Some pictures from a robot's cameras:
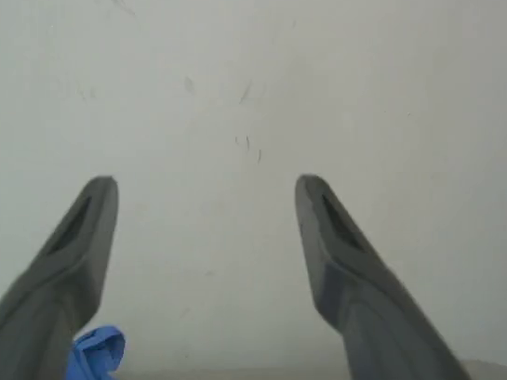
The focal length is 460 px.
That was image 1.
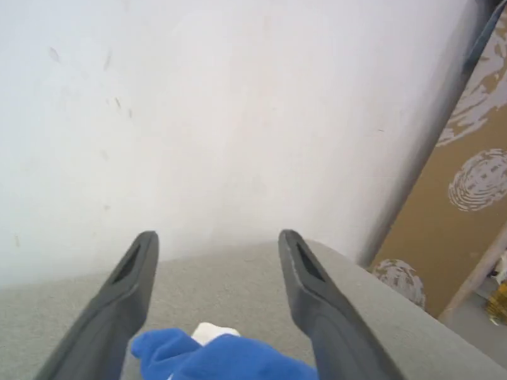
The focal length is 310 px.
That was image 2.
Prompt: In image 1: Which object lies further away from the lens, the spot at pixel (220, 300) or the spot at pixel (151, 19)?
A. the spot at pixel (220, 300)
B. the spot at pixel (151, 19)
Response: A

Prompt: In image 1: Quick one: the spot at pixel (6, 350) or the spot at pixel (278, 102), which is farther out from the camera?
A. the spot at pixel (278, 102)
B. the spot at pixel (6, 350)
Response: A

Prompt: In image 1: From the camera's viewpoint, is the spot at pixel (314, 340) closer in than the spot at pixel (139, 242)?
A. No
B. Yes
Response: A

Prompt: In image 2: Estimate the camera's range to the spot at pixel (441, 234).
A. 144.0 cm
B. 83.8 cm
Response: B

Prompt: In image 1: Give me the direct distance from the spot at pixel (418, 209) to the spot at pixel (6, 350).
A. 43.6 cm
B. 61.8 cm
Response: B

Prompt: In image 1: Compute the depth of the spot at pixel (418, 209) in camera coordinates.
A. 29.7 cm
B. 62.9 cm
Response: B

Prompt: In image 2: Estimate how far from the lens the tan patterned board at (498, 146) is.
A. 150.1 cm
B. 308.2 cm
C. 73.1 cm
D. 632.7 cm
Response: C

